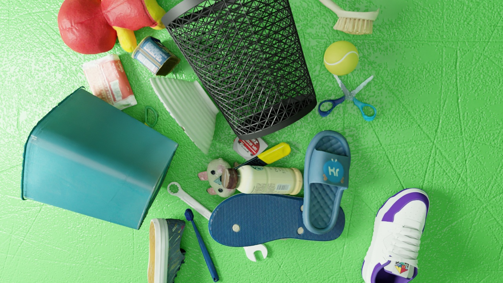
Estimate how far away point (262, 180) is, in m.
0.696
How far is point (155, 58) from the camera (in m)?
0.678
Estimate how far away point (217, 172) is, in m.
0.747
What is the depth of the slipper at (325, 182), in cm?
72.8
